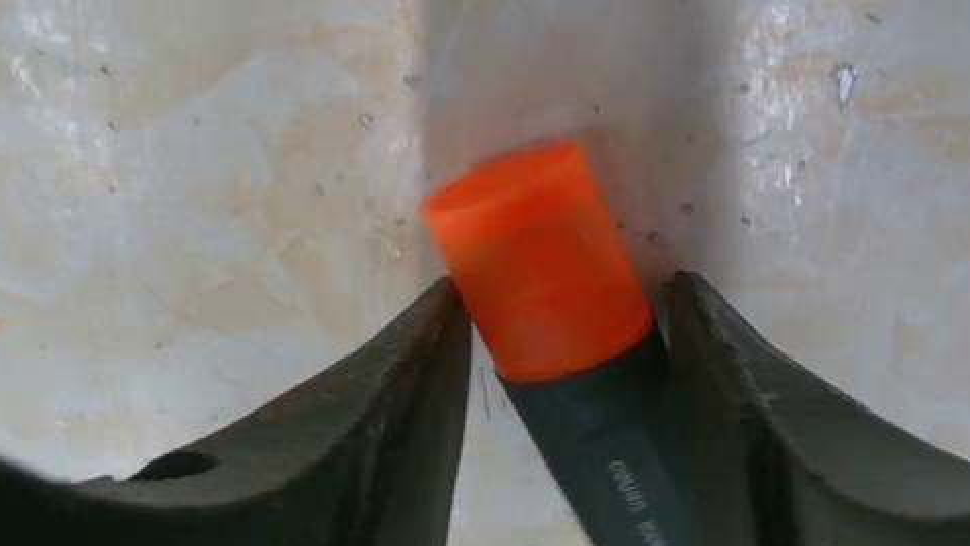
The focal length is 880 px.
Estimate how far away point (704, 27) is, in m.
0.133
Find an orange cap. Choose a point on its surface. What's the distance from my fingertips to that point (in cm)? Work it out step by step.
Where the fingertips would meet: at (570, 291), depth ≈ 14.9 cm
Orange cap: at (518, 223), depth ≈ 13.0 cm
Forward = object depth - fingertip depth = 13.0 - 14.9 = -1.9 cm
Right of the fingertips ≈ -0.7 cm
Down from the fingertips ≈ -1.3 cm
Straight-line distance = √(forward² + right² + down²) = √((-1.9)² + (-0.7)² + (-1.3)²) = 2.4 cm
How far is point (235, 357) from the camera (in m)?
0.157
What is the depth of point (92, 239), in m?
0.148
